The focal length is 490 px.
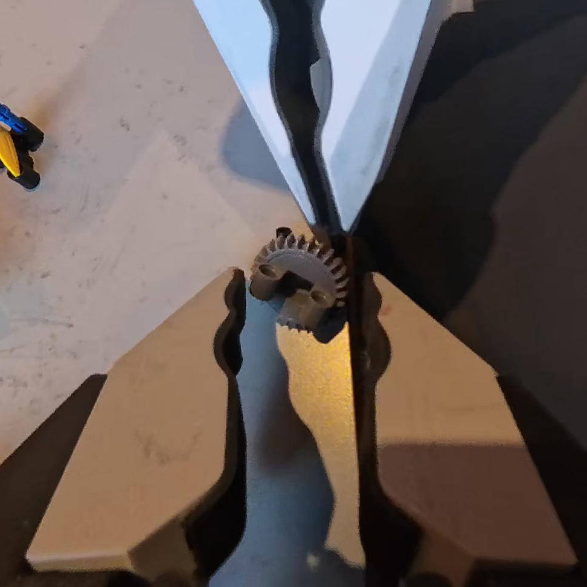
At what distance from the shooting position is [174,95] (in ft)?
0.61

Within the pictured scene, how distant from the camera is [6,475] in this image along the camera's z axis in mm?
73

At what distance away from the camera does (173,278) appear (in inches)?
6.52

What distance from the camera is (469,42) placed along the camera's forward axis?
0.27 metres

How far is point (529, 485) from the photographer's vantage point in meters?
0.07

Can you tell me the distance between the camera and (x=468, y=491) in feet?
0.23

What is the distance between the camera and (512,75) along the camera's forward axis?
25.2 centimetres

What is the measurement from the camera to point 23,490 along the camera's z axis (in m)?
0.07
